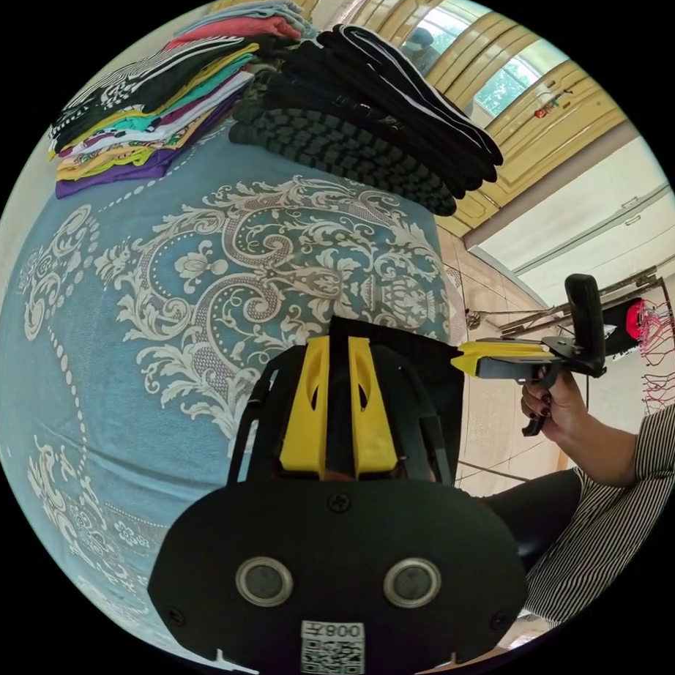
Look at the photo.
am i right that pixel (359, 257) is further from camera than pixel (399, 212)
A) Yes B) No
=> B
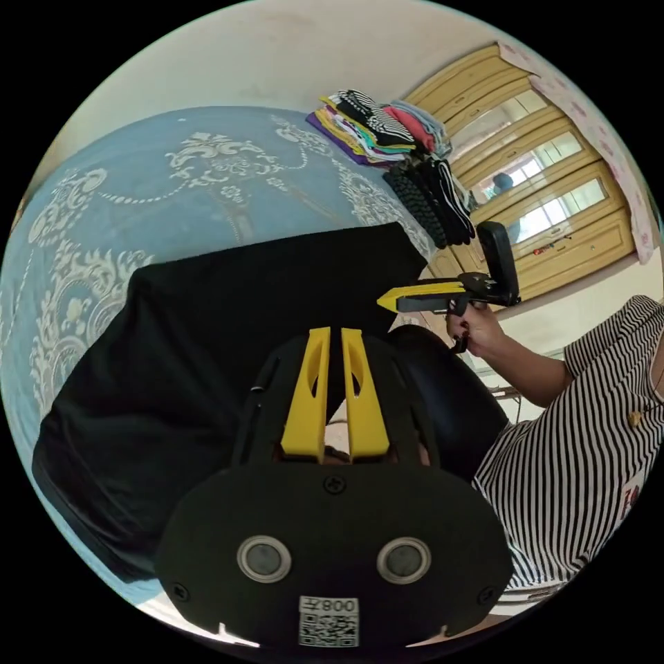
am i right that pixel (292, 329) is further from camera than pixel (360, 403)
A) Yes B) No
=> A
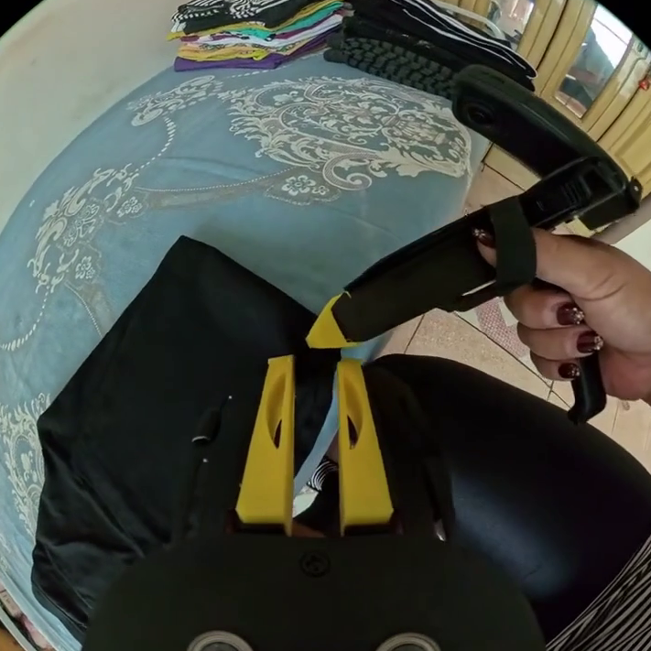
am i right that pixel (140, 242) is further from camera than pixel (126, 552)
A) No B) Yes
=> B
